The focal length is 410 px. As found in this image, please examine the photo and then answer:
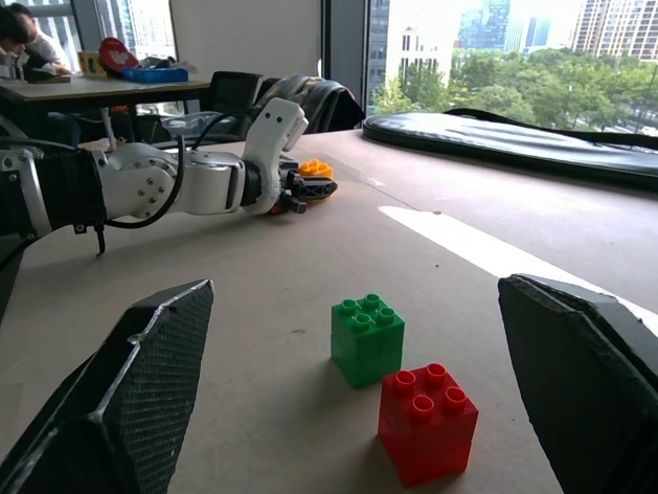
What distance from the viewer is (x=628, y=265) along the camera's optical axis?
0.365 metres

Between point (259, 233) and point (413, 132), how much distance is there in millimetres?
443

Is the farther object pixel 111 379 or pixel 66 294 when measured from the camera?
pixel 66 294

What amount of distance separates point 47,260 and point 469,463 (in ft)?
1.233

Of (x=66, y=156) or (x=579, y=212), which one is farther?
(x=579, y=212)

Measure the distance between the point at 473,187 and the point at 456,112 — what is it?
16.93 inches

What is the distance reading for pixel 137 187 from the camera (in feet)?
1.138

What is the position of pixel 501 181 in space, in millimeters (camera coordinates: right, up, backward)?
(240, 91, -574)

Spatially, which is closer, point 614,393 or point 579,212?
point 614,393

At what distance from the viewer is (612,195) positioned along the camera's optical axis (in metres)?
0.526

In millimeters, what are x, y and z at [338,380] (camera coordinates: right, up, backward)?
(5, -78, -242)

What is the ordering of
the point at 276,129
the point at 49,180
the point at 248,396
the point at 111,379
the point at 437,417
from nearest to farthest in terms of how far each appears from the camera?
the point at 111,379 < the point at 437,417 < the point at 248,396 < the point at 49,180 < the point at 276,129

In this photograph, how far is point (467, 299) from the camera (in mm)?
316

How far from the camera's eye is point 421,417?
0.170 meters

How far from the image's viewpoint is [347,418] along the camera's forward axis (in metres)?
0.217

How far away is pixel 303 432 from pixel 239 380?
53 mm

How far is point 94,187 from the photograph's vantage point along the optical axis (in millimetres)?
326

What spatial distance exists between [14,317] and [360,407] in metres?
0.258

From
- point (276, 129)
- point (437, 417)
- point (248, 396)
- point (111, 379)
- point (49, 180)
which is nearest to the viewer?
point (111, 379)

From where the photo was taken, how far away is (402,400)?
18.1 centimetres

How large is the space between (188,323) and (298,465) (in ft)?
0.455

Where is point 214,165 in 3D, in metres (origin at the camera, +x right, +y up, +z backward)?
(-0.105, 0.075, -0.378)

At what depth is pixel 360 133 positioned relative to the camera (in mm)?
851
